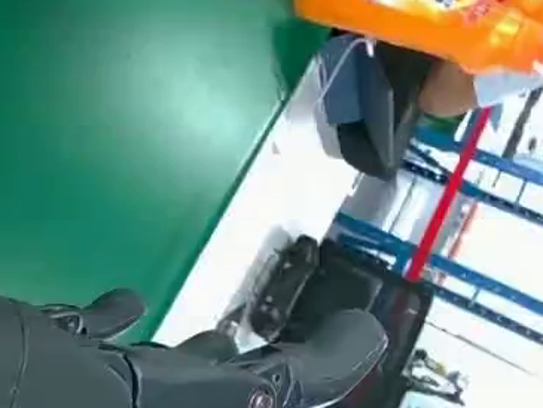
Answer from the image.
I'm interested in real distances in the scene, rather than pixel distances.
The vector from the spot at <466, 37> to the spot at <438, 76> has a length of 0.503 m.
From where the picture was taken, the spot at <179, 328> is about 0.830 m away.
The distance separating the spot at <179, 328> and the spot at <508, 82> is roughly 0.669 m.
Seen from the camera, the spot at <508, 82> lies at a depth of 1.078 m.
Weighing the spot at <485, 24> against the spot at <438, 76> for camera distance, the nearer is the spot at <485, 24>.
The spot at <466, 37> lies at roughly 0.637 m from the camera.
